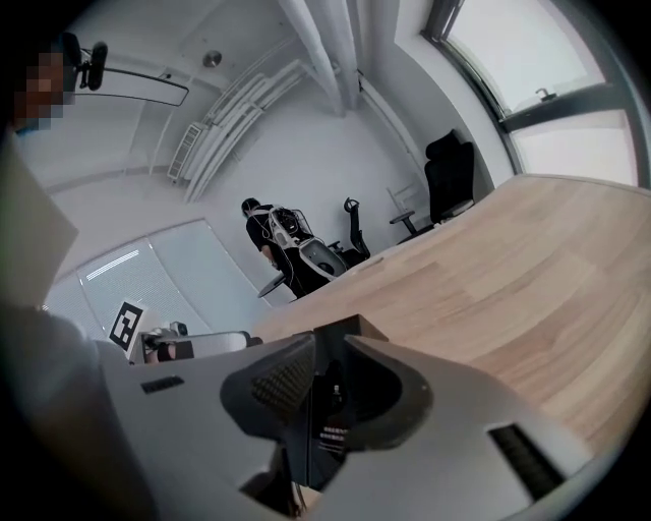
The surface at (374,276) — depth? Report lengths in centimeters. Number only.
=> 44.7
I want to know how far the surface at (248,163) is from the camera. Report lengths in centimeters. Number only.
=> 206.4
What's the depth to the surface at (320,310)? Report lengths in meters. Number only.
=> 0.473
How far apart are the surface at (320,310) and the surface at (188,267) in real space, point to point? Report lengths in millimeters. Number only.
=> 2412
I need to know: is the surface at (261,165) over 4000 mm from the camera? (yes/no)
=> No.
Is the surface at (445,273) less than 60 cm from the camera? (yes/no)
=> Yes.
